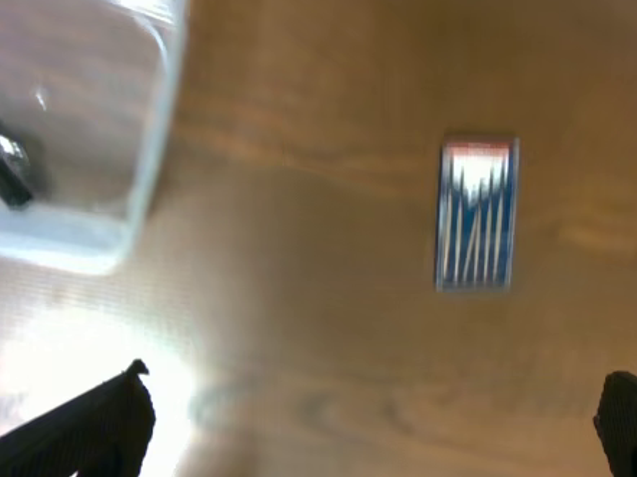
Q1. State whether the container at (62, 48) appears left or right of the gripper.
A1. Left

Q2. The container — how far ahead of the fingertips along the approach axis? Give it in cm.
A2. 28.1 centimetres

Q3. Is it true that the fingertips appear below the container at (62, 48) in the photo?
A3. Yes

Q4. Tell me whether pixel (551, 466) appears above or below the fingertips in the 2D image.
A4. Below

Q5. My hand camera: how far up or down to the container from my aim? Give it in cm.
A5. 5.8 centimetres up

